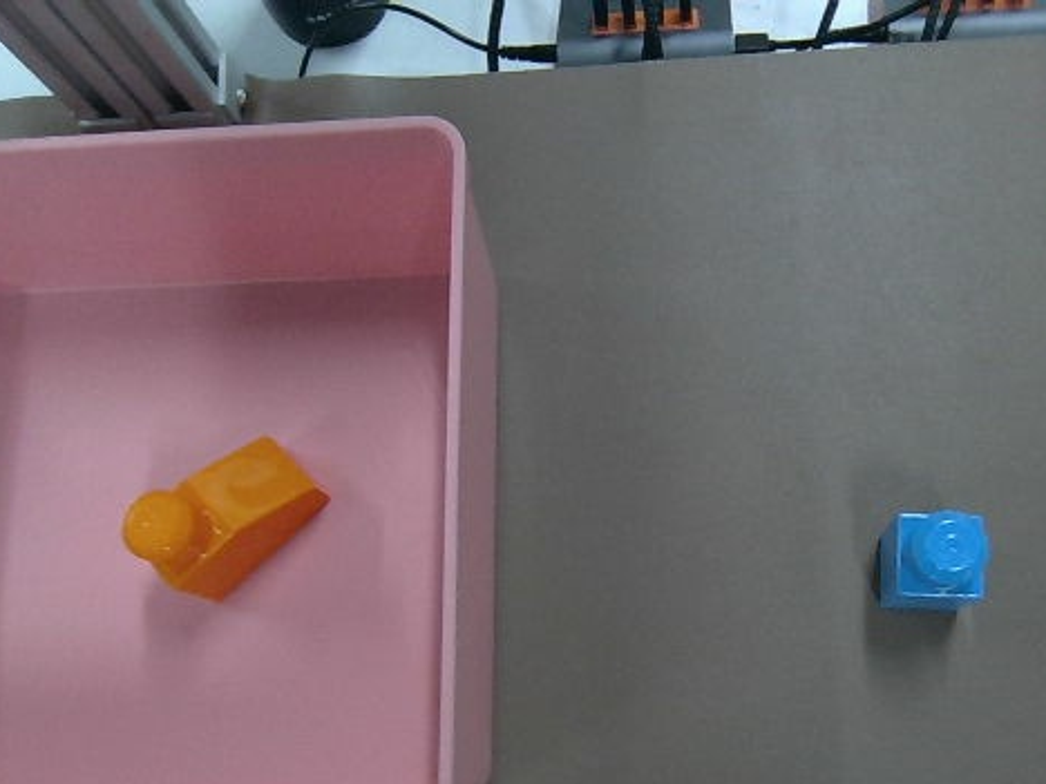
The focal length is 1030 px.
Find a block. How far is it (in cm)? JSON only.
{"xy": [208, 530], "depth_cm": 38.5}
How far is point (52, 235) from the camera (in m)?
0.410
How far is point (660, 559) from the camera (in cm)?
41.8
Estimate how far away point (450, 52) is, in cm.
57.7
